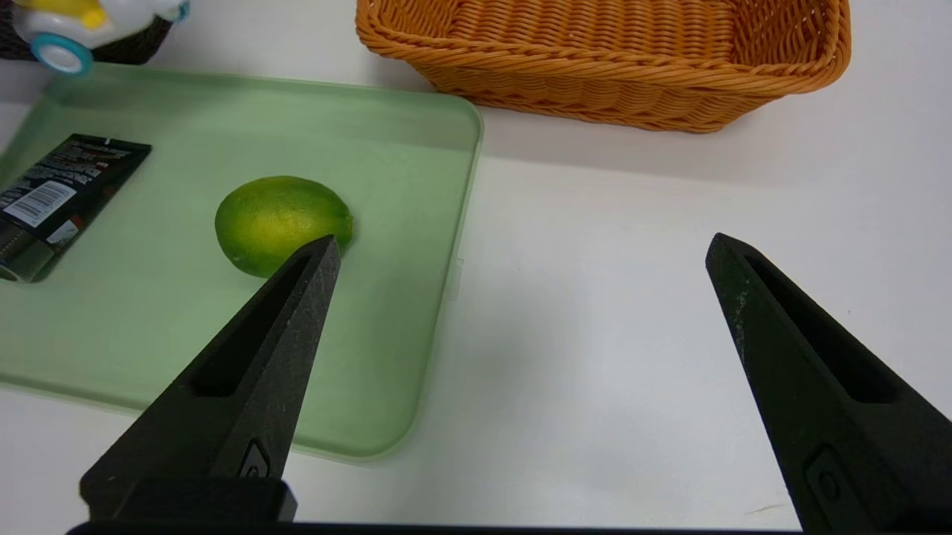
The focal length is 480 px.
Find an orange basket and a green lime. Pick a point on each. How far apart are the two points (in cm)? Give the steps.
Orange basket: at (649, 64), depth ≈ 27.6 cm
Green lime: at (282, 210), depth ≈ 28.3 cm
Offset across the image ≈ 22.9 cm
Depth offset = 28.3 - 27.6 = 0.7 cm
Total distance = sqrt(offset across the image^2 + depth offset^2) = sqrt(22.9^2 + 0.7^2) = 22.9 cm
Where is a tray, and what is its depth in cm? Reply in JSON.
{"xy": [107, 325], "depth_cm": 33.1}
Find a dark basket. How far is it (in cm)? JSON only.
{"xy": [130, 50], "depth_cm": 41.1}
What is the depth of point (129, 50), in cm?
41.0
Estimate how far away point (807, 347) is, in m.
0.078
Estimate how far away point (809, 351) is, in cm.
7.8
